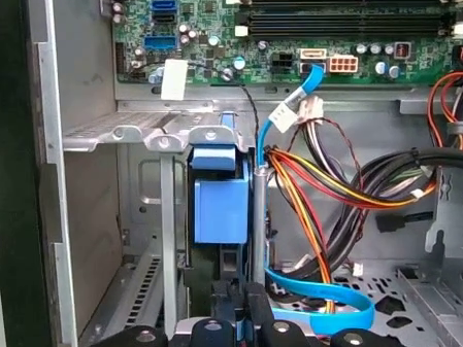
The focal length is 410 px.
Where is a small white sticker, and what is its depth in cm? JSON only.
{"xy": [172, 90], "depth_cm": 23.2}
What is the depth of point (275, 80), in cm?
28.7
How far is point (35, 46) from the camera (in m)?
0.143
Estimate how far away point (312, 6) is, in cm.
27.2
